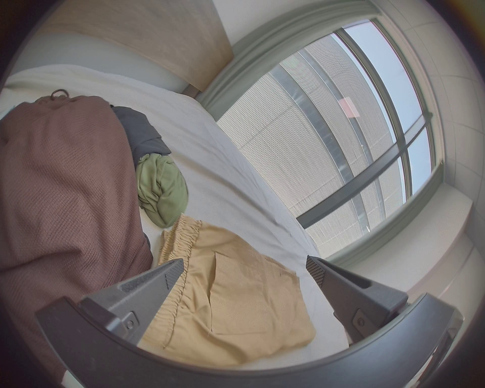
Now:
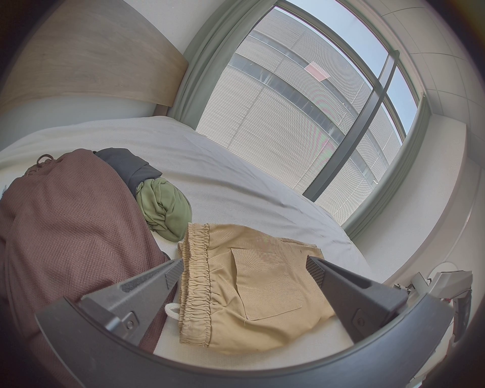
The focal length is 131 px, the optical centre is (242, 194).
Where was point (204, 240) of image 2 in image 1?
[192, 237]
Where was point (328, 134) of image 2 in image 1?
[338, 169]
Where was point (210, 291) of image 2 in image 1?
[182, 293]
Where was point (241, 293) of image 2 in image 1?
[213, 303]
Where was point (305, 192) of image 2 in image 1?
[298, 217]
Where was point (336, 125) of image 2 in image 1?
[349, 164]
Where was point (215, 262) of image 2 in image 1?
[195, 263]
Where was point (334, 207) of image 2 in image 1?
[321, 239]
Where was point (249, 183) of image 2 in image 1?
[251, 191]
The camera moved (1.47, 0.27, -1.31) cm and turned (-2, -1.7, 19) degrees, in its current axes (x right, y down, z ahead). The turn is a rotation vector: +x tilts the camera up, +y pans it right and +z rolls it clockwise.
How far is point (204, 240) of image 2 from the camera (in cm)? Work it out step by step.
Same point in image 1: (192, 237)
Lens distortion: small
Corrected for the turn = (192, 237) rotated by (2, 1.7, -19) degrees = (212, 245)
Disparity in x = 212 − 204 = 8 px, too small to triangulate
Depth ≈ 17.9 cm
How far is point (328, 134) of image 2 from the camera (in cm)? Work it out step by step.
Same point in image 1: (338, 169)
Lens distortion: too large to triangulate
Depth ≈ 112.6 cm
